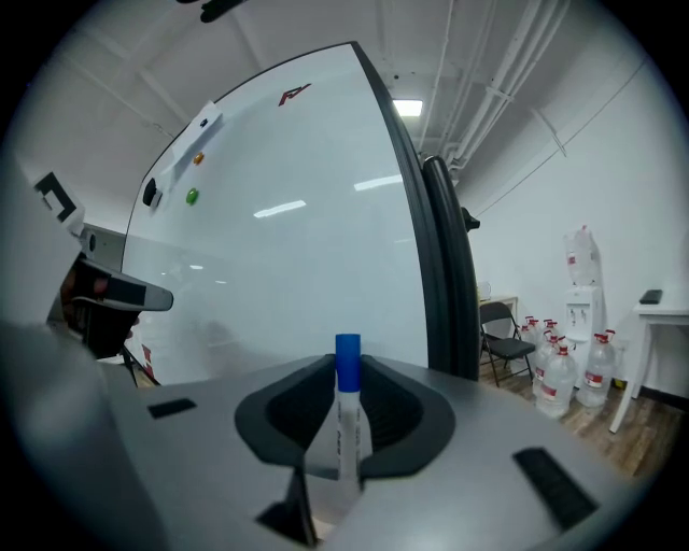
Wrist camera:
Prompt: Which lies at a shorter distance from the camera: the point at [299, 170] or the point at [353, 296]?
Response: point at [353, 296]

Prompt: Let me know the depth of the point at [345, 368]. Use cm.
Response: 10.1

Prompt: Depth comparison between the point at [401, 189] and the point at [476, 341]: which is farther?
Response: point at [401, 189]

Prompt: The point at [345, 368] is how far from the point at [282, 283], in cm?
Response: 9.7

